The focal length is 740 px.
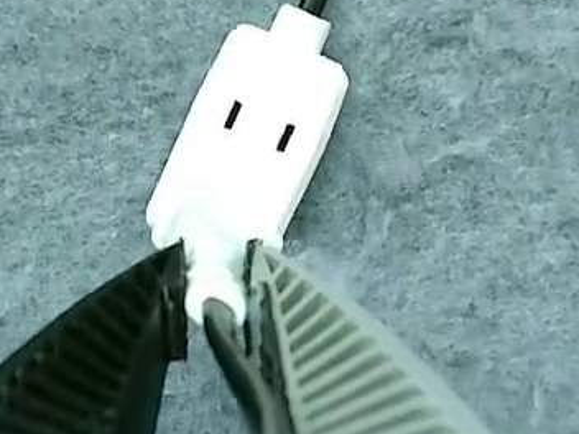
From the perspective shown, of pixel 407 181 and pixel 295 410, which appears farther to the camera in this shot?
pixel 407 181

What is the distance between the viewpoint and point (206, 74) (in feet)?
0.507

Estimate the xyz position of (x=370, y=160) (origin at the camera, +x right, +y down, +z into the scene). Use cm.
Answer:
(1.8, -1.2, 16.3)

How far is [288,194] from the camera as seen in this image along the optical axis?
0.493ft

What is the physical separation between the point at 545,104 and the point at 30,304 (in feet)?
0.401

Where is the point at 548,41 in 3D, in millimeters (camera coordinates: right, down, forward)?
(54, -37, 158)

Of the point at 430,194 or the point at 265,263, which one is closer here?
the point at 265,263

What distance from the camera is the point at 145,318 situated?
0.117 meters

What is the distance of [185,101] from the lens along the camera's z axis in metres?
0.156

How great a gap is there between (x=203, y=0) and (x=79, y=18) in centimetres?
2.6

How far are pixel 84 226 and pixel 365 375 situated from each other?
3.38 inches

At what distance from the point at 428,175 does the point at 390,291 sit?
0.028 m

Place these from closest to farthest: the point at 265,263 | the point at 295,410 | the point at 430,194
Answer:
the point at 295,410, the point at 265,263, the point at 430,194

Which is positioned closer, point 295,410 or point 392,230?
point 295,410

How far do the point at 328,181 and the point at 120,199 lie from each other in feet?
0.151

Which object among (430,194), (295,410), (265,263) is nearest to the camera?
(295,410)

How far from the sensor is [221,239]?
0.487ft

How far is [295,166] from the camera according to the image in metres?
0.148

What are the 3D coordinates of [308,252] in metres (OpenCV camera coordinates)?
(0.004, 0.008, 0.169)

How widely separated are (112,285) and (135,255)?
45mm

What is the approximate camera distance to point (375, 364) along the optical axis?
0.103 meters

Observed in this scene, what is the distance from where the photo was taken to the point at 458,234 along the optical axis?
0.557ft

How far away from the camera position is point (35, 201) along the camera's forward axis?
0.161 m
